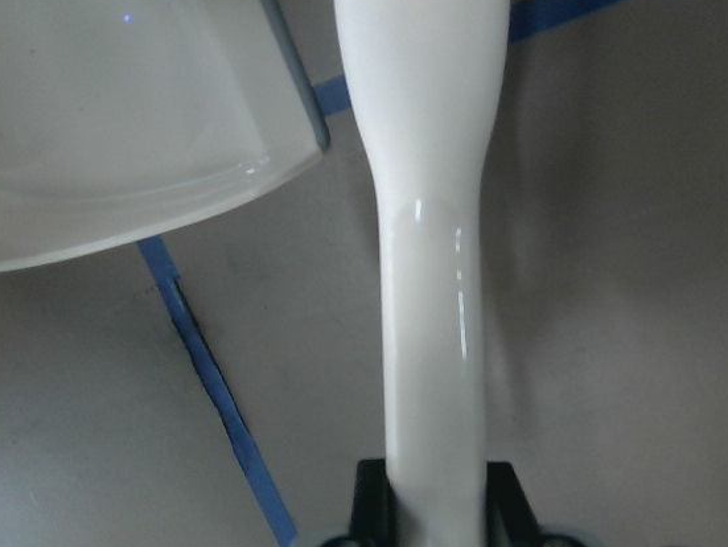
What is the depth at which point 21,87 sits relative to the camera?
20.3 cm

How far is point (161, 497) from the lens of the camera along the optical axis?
0.845 ft

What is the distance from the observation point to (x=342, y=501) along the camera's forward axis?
23.9 cm

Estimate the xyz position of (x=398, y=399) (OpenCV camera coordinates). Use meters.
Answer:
(0.008, 0.029, 0.139)

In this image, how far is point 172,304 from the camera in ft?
0.743

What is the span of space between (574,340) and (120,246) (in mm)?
161

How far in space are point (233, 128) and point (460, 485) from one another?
0.127 m

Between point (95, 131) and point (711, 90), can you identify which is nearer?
point (711, 90)

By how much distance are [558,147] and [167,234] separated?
0.134 metres

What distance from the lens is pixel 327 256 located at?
0.680ft

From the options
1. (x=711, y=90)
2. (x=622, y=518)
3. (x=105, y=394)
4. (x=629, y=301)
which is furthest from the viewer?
(x=105, y=394)

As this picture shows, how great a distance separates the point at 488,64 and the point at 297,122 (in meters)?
0.074

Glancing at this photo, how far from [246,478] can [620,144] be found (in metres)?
0.185

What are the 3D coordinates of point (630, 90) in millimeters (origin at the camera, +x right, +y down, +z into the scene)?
(76, -52, 171)

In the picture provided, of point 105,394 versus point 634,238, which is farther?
point 105,394

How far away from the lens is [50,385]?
9.84 inches

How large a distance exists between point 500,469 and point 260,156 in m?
0.118

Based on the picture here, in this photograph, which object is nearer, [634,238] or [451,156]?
[451,156]

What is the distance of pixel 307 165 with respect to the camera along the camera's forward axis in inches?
7.74

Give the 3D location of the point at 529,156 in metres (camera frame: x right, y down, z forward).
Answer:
(0.050, -0.036, 0.183)

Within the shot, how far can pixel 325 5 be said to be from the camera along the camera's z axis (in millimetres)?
180

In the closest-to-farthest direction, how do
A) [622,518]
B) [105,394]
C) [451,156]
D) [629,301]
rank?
1. [451,156]
2. [629,301]
3. [622,518]
4. [105,394]

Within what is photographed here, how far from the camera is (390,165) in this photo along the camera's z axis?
13.9cm
